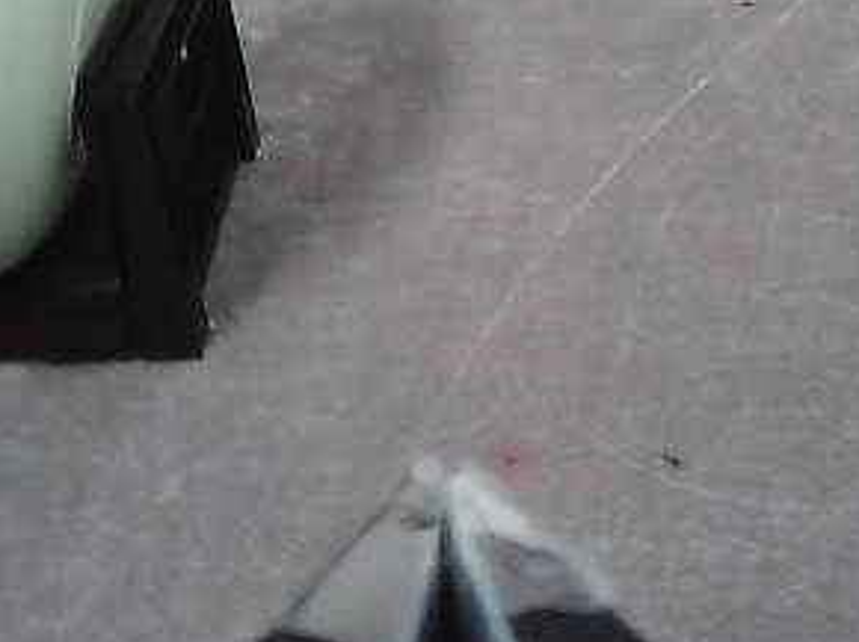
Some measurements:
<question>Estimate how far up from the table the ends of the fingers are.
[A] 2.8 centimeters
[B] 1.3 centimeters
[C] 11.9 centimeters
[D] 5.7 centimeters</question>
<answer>[C]</answer>
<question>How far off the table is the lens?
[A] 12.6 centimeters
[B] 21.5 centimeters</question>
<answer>[B]</answer>
